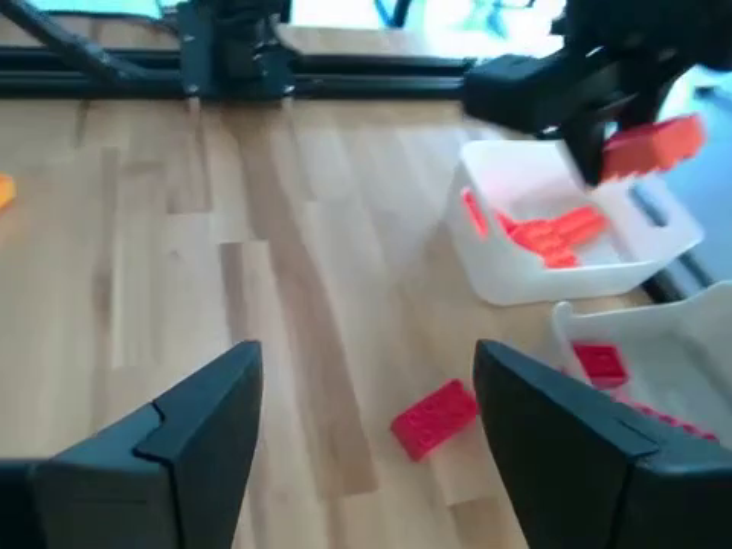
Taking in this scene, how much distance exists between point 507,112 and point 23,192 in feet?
1.350

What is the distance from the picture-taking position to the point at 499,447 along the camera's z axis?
3.73 inches

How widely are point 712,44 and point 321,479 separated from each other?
0.343 m

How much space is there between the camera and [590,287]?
1.512ft

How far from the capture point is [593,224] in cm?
54.1

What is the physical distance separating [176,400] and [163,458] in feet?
0.055

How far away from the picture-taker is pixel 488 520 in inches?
13.51

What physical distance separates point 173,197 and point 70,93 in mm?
189

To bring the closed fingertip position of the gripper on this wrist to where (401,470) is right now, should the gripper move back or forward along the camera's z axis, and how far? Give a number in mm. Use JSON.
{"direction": "forward", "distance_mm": 241}

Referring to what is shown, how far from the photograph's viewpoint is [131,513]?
48 mm

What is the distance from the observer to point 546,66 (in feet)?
0.973

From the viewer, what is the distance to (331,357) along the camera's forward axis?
39.3 centimetres

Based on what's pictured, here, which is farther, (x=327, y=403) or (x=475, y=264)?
(x=475, y=264)

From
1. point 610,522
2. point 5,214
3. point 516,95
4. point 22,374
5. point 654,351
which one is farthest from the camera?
point 654,351

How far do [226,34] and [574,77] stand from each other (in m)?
0.378

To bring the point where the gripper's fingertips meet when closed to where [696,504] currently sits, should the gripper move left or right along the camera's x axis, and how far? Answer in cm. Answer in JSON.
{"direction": "right", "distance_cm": 3.1}

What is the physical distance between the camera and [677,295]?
503 mm

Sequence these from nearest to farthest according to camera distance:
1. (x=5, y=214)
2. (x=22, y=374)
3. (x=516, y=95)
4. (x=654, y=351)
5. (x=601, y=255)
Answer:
(x=516, y=95) < (x=22, y=374) < (x=5, y=214) < (x=654, y=351) < (x=601, y=255)

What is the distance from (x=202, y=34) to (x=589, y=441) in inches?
22.43

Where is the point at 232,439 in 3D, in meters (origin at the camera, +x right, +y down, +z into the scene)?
(-0.022, 0.028, 0.081)

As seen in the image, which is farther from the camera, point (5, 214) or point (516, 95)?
point (5, 214)

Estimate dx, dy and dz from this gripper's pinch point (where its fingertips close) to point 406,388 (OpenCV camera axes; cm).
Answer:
(2.9, 7.0, 28.1)

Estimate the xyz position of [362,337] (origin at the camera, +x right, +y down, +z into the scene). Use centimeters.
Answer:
(-0.4, 5.2, 41.0)

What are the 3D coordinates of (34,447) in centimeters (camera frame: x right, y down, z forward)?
(-21.4, 11.2, 30.1)

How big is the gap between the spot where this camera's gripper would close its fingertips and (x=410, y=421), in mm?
260

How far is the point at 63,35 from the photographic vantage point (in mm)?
465

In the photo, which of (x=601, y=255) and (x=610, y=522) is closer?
(x=610, y=522)
